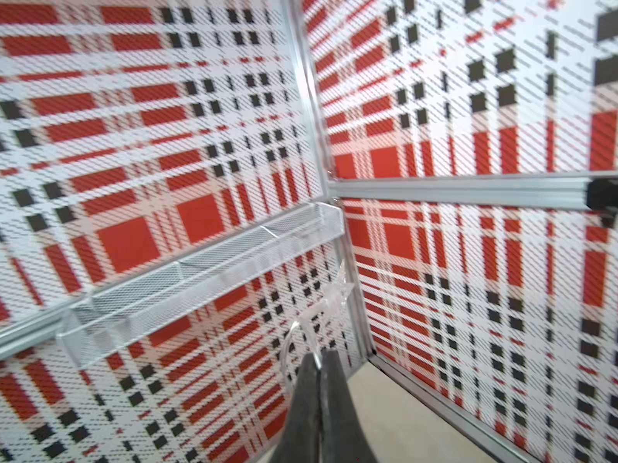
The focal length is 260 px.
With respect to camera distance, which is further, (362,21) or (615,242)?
(362,21)

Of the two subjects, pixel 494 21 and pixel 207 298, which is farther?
pixel 207 298

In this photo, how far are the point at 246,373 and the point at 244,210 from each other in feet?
1.110

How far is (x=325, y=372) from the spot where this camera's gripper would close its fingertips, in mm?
13

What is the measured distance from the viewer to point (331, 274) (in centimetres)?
67.9

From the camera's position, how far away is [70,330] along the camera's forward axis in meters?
0.327

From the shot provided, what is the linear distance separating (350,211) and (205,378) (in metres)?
0.452

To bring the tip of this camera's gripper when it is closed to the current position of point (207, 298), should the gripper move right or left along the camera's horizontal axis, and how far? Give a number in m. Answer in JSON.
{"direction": "left", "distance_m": 0.163}

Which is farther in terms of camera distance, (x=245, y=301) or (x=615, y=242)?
(x=245, y=301)

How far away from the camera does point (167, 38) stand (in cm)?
42.7

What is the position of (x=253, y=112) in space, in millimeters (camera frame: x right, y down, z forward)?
(-110, -222, 518)

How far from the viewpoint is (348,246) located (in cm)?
66.0

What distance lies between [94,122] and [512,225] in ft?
2.010

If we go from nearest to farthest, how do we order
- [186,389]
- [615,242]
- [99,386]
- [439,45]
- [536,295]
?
[615,242] < [439,45] < [536,295] < [99,386] < [186,389]

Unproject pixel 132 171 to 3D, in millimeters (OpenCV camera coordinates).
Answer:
(-284, -91, 427)

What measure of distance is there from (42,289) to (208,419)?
372 mm

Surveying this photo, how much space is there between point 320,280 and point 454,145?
0.416 meters

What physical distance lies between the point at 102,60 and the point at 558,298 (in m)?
0.711

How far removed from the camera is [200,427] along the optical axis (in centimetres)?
54.3

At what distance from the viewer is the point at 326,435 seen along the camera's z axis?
64 millimetres

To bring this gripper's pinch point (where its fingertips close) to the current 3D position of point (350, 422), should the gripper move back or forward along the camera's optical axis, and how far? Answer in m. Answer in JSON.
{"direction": "back", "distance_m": 0.030}

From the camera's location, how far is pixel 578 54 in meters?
0.235

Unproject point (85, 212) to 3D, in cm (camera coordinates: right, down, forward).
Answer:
(-33.7, -2.7, 40.3)

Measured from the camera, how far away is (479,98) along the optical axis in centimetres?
31.4

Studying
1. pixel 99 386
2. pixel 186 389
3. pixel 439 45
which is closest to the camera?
pixel 439 45

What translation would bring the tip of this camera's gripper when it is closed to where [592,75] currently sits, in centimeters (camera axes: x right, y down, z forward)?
(26.4, -18.7, 13.6)

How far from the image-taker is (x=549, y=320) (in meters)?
0.352
